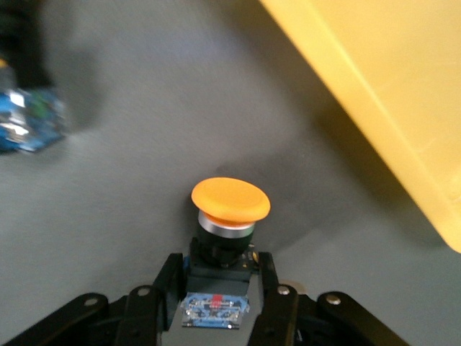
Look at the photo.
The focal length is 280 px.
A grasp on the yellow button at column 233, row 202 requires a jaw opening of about 3.7 cm.
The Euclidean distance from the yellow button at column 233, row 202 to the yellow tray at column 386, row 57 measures 11.8 cm.
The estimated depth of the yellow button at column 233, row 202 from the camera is 13.0 cm.
